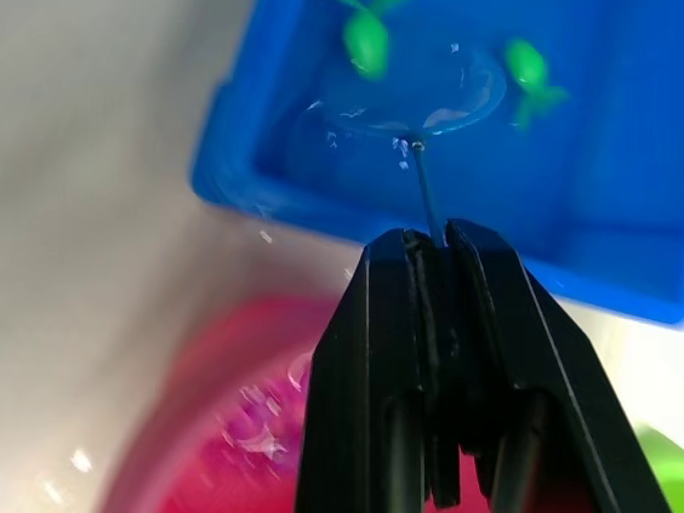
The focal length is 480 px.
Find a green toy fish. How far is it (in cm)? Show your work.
Position in the image: (526, 64)
Edges: (504, 54), (545, 112)
Size in the image = sqrt((545 - 504)^2 + (112 - 54)^2) = 71 px
Real size: about 3.3 cm
Distance from the camera = focal length * real size / size in the image = 480 * 3.3 / 71 = 22.3 cm
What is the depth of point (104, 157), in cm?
17.5
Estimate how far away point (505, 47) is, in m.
0.216
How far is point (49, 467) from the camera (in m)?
0.172
